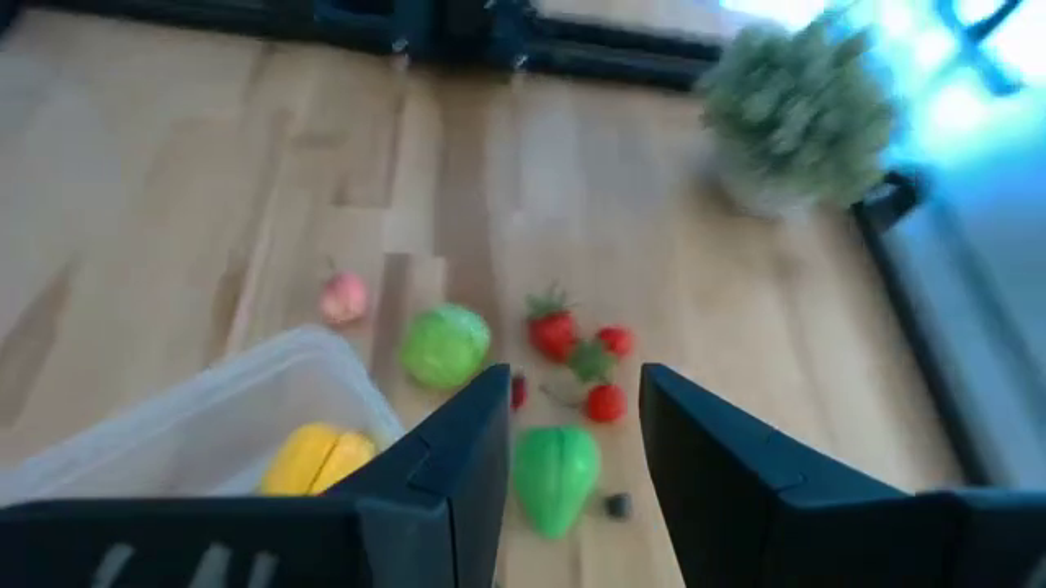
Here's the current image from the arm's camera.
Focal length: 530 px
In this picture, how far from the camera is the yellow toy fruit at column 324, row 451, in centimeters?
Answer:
26.6 cm or so.
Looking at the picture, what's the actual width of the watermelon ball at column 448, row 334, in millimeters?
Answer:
The watermelon ball at column 448, row 334: about 48 mm.
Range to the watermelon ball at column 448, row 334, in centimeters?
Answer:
Looks like 32.2 cm.
